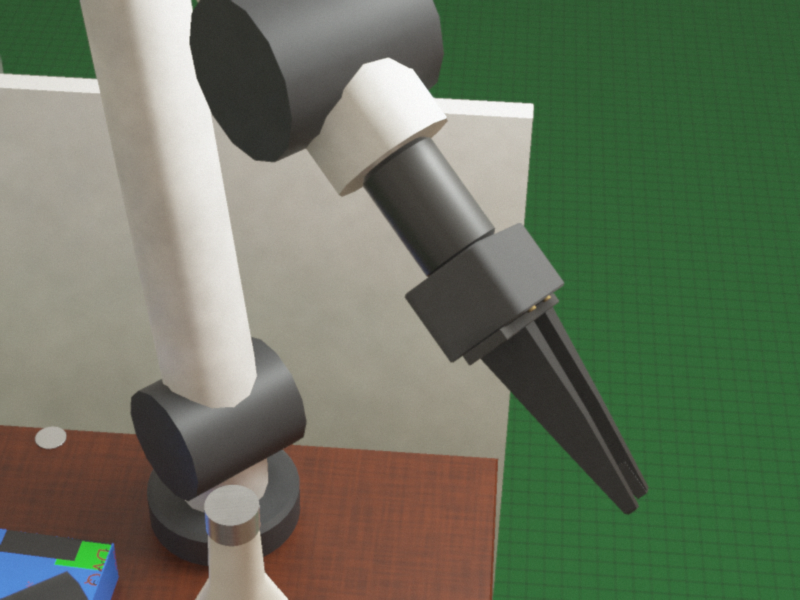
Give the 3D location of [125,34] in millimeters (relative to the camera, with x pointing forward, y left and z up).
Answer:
(1033, 172, 167)

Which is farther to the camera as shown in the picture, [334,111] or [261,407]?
[261,407]

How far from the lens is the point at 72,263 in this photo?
1472 mm

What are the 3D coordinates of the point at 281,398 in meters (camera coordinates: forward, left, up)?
(1.211, 0.087, -0.072)

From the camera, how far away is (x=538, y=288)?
833mm

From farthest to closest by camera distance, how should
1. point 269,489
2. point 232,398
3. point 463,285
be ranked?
point 269,489 > point 232,398 > point 463,285

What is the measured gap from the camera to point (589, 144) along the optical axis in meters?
3.066

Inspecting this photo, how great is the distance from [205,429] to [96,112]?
0.329 m

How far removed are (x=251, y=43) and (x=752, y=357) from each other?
1.938 meters

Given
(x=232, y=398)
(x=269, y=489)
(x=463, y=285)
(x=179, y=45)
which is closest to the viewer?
(x=463, y=285)

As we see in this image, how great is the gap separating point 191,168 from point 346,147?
0.291 meters

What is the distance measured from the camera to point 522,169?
53.85 inches

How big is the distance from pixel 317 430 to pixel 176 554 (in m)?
0.345

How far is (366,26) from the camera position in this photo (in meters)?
0.820

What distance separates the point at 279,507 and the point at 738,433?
54.11 inches

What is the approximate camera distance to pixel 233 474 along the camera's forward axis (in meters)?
1.212

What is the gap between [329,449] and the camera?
1.355 m

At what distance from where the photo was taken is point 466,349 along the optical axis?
803mm

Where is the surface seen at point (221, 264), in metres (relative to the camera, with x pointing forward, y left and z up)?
(1.138, 0.123, 0.025)

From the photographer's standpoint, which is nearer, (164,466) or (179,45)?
(179,45)

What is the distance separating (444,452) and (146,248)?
546 mm

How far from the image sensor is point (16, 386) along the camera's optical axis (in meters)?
1.578
